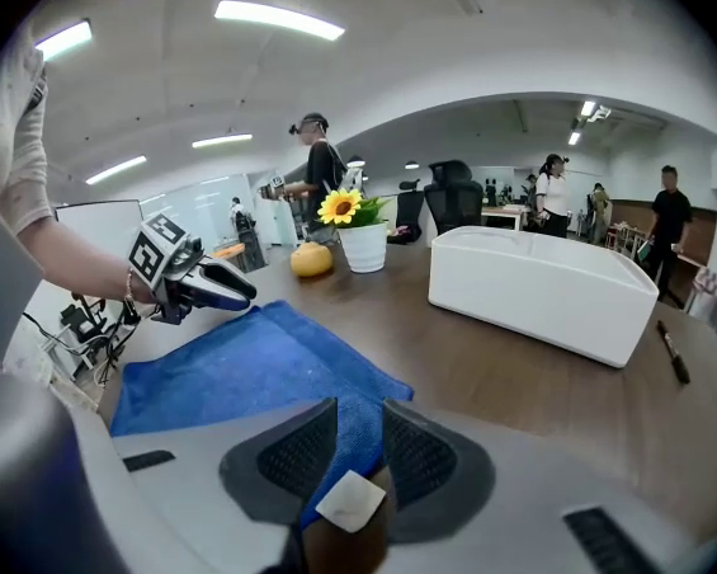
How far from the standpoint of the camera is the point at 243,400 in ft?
0.45

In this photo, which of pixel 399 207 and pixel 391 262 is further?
pixel 399 207

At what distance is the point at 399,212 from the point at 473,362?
2851 millimetres

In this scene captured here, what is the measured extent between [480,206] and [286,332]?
142.0 centimetres

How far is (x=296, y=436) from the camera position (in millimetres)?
61

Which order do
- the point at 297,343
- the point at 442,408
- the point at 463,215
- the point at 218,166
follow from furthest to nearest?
the point at 218,166 > the point at 463,215 > the point at 297,343 > the point at 442,408

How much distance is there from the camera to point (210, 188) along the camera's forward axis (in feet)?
11.93

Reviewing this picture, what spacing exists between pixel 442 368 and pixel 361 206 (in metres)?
0.31

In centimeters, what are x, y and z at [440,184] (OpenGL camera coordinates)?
(58.2, 74.2, -124.2)

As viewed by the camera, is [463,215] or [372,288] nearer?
[372,288]

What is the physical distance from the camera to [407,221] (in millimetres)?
2609

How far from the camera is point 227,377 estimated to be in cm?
16.5

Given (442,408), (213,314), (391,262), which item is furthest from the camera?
(391,262)

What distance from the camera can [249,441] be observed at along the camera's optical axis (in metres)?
0.05

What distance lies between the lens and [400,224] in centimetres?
272.2

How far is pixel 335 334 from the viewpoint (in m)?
0.22

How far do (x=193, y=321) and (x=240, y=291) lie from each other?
14.5 cm

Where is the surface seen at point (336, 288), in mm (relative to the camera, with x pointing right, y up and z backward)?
(-40, -3, -354)

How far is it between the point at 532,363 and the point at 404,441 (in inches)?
6.06

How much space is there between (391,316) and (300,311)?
0.467 ft

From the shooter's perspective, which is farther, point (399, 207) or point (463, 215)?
point (399, 207)

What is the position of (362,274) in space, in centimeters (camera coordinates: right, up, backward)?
(0.8, 2.5, -40.4)

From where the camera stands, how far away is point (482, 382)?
130 millimetres
